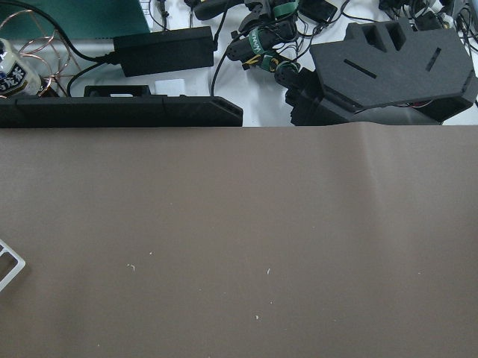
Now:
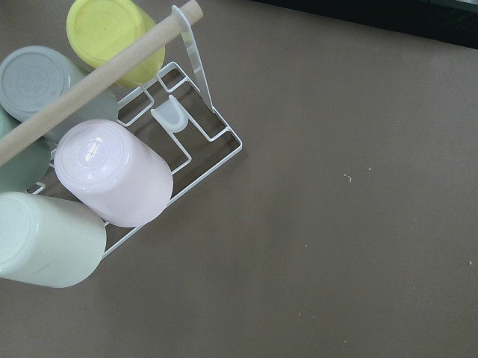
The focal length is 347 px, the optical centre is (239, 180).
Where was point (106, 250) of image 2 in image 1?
out of view
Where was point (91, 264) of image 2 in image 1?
out of view
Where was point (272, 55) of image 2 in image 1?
[48, 171]
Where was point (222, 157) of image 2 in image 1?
[5, 279]
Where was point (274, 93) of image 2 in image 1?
[53, 205]
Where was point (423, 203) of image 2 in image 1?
[205, 272]
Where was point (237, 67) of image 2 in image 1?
[15, 189]
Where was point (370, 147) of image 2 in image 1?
[148, 232]
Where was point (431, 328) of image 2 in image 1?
out of view
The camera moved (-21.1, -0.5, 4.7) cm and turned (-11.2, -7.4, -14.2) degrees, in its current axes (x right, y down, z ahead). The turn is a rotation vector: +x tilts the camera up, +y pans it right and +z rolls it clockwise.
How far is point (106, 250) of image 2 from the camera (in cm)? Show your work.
Same point in image 1: out of view, so can't triangulate
Depth by eye ≈ 38.4 cm
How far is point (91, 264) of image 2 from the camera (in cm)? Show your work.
Same point in image 1: out of view, so can't triangulate
Depth by eye ≈ 29.3 cm
